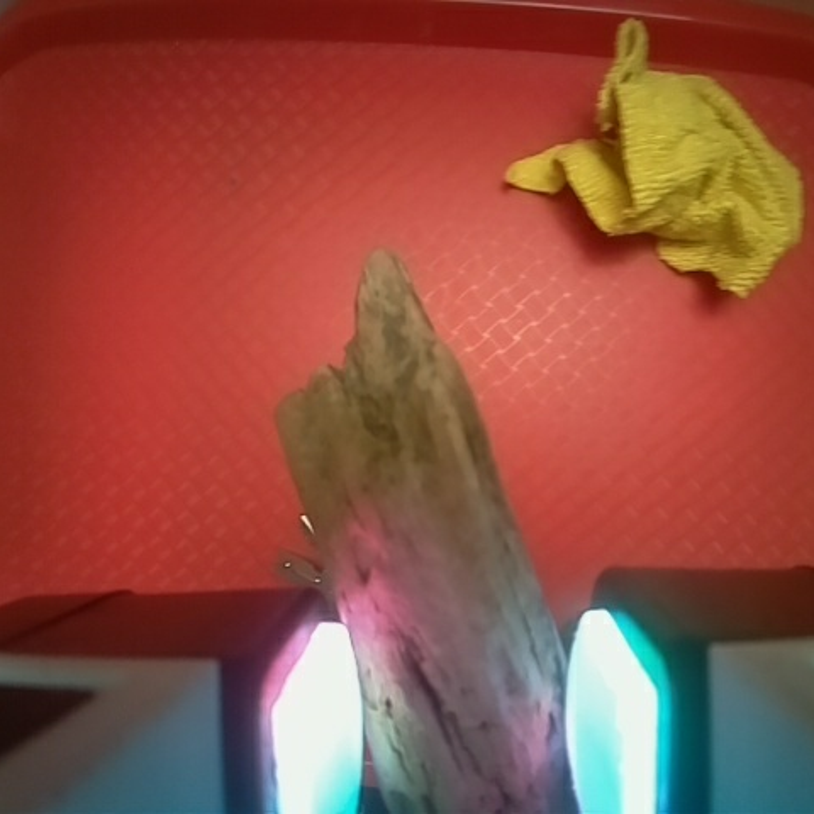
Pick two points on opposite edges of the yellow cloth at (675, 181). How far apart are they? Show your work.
Physical size ≈ 7.2 cm
Opposite edges: (598, 121), (775, 260)
Size in the image = sqrt((775 - 598)^2 + (260 - 121)^2) = 225 px
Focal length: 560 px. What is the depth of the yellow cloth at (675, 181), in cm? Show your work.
Depth = focal length * physical size / size in the image = 560 * 7.2 / 225 = 17.9 cm
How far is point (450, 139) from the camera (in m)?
0.209
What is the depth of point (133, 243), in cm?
21.4
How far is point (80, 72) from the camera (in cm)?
21.5
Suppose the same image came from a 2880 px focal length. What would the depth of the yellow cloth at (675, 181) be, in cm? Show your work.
Depth = focal length * physical size / size in the image = 2880 * 7.2 / 225 = 92.2 cm
